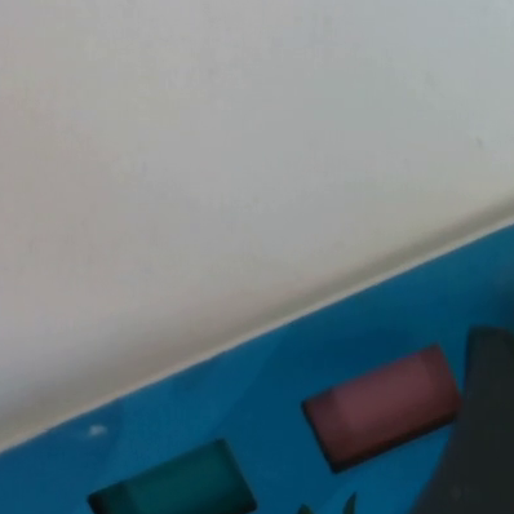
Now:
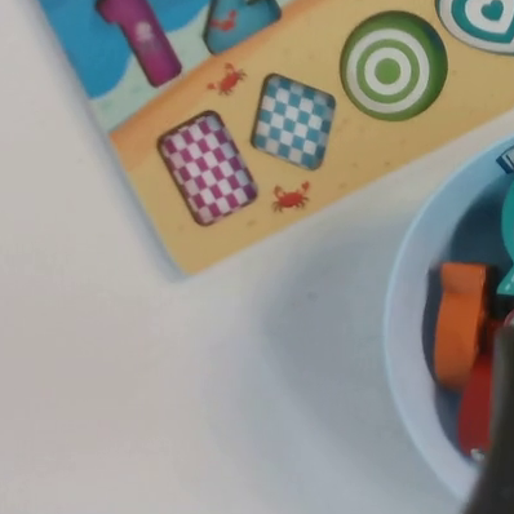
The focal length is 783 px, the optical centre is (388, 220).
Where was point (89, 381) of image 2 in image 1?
out of view
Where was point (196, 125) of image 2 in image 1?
out of view
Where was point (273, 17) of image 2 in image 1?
out of view
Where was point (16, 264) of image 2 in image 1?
out of view
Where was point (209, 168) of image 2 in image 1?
out of view
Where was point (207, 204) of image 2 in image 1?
out of view
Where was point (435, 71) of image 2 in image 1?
out of view
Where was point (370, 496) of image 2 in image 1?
out of view
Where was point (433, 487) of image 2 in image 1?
out of view
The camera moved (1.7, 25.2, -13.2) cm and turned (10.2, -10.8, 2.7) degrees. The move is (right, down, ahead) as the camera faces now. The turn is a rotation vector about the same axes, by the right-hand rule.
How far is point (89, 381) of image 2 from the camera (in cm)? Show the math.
In image 1: out of view, so can't triangulate
Estimated depth: about 27.9 cm
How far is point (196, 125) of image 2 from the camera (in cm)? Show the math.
In image 1: out of view, so can't triangulate
Estimated depth: about 27.0 cm
